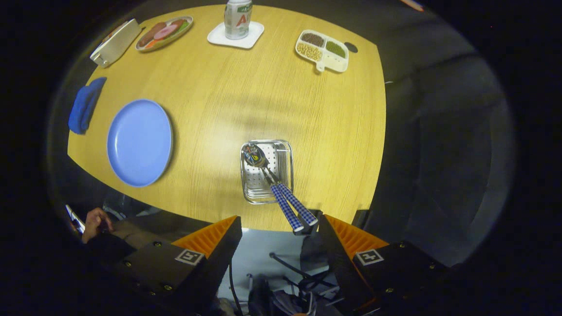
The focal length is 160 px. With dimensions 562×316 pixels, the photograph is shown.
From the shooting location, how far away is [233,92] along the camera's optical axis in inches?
11.99

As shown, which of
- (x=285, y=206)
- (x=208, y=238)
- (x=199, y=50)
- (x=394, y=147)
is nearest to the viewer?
(x=208, y=238)

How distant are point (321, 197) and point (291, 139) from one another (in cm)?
16.6

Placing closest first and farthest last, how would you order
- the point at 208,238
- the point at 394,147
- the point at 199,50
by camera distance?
the point at 208,238, the point at 199,50, the point at 394,147

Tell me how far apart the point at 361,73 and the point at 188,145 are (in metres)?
0.51

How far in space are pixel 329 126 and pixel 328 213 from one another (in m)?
0.24

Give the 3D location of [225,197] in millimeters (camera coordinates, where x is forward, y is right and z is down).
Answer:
(310, -115, 95)

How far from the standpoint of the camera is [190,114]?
0.29 metres

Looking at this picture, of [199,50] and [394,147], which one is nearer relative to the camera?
[199,50]

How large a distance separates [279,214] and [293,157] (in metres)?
0.15

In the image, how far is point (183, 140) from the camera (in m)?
0.29

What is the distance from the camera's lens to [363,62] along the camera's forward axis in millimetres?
370

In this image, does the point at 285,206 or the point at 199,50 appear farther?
the point at 199,50

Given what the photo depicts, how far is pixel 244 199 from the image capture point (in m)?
0.32

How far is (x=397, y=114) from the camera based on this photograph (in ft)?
1.30

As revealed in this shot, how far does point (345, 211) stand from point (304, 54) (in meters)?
0.47

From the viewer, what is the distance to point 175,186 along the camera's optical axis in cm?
28.4

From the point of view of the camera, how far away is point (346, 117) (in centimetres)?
36.1

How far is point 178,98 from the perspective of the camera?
0.28m

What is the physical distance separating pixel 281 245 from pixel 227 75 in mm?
1259

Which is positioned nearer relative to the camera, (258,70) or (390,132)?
(258,70)

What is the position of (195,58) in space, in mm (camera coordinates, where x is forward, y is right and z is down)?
(274, -213, -279)

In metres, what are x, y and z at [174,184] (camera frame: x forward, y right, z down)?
(0.284, -0.228, 0.064)
